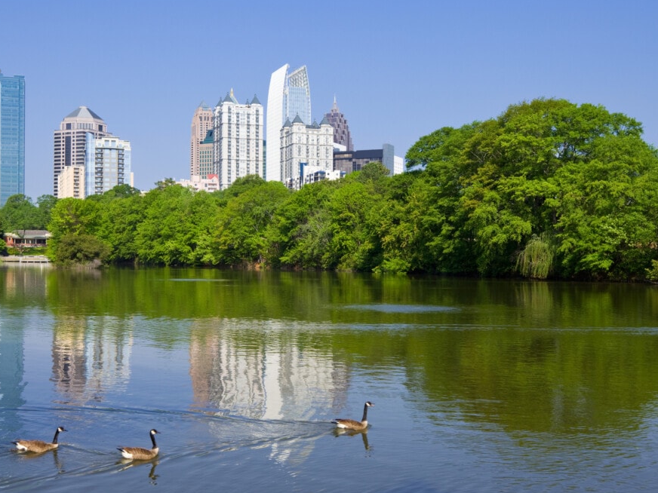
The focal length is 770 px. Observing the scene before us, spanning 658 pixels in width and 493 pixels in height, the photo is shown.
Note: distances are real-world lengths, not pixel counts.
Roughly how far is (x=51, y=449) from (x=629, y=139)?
59836 mm

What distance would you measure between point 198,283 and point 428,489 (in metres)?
55.8

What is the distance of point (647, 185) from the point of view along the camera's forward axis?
6047cm

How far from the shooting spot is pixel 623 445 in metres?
12.9

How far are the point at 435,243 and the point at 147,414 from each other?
60521mm

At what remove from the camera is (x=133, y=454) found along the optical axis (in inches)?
443

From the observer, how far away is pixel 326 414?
14741mm

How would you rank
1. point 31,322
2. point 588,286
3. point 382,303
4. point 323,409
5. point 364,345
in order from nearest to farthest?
point 323,409 → point 364,345 → point 31,322 → point 382,303 → point 588,286

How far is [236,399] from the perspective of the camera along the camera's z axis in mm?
15724

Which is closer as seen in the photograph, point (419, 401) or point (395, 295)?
point (419, 401)

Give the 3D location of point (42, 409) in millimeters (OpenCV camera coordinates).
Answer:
(-5483, 3132, 14554)

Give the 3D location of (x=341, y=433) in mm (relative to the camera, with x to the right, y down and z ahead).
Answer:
(209, 3207, 13278)

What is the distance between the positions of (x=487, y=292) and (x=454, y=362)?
98.4ft

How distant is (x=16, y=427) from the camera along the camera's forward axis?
1311cm

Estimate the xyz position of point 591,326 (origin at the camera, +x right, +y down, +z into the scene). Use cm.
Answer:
(997, 304, 3017)

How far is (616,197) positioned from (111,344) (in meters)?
46.6

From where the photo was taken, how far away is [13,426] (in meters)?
13.2

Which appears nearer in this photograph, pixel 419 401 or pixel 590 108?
pixel 419 401

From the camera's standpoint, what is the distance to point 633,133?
6743 centimetres

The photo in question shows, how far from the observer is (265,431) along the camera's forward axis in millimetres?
13335

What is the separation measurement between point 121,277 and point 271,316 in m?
46.6

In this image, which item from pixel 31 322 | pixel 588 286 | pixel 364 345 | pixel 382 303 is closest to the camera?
pixel 364 345

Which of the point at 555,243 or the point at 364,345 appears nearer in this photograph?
the point at 364,345
